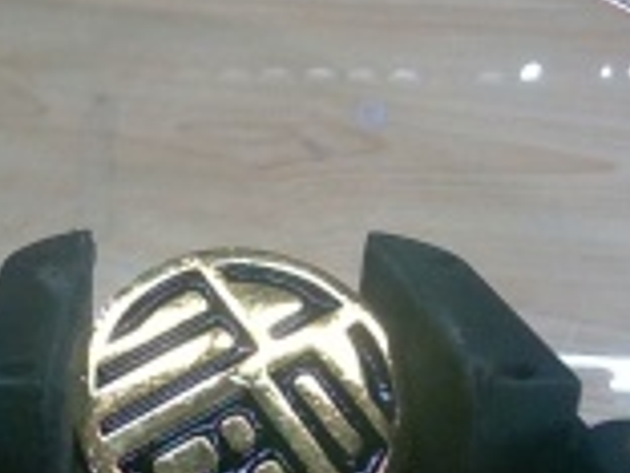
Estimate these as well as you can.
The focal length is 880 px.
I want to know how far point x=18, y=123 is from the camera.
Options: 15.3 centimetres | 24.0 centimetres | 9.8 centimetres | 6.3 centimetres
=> 24.0 centimetres
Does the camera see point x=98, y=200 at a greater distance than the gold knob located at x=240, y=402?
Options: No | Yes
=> Yes
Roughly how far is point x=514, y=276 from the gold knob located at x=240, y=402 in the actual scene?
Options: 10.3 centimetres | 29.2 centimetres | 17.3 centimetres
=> 17.3 centimetres
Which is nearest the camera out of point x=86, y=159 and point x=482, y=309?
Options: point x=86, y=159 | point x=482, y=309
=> point x=482, y=309
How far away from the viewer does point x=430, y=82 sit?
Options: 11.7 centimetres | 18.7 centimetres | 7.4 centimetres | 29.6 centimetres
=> 29.6 centimetres
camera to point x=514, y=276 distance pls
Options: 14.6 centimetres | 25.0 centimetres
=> 25.0 centimetres
